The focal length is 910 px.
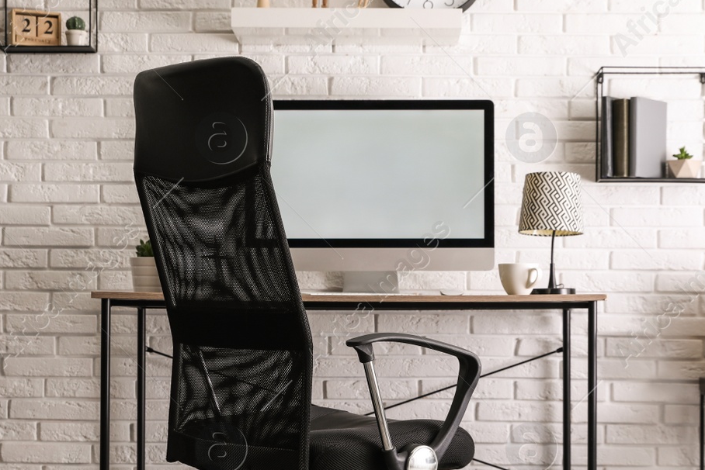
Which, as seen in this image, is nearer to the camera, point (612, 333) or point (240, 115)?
point (240, 115)

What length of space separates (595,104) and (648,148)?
0.21 meters

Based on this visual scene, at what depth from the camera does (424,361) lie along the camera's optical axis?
2711 millimetres

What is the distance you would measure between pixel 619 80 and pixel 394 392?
1166 millimetres

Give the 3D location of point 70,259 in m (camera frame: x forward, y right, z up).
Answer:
(2.78, -0.85, -0.08)

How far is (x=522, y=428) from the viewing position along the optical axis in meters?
2.69

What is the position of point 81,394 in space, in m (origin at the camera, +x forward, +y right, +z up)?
(2.74, -0.82, -0.48)

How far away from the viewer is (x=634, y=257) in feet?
8.95

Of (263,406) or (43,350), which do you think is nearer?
(263,406)

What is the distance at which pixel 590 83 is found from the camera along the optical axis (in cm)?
277

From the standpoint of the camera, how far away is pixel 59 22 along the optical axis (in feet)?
9.18

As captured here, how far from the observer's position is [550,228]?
2454 mm

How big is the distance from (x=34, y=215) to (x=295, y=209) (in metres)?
0.83

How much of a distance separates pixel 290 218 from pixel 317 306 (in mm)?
311

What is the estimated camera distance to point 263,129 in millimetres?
1671

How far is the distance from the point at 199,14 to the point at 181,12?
6cm

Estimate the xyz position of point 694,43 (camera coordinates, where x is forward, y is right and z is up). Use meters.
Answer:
(2.78, 1.04, 0.58)

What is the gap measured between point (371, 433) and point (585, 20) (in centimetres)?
161

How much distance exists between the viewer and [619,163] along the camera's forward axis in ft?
8.83

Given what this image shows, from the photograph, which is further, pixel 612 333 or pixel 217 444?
pixel 612 333

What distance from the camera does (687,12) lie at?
278 cm
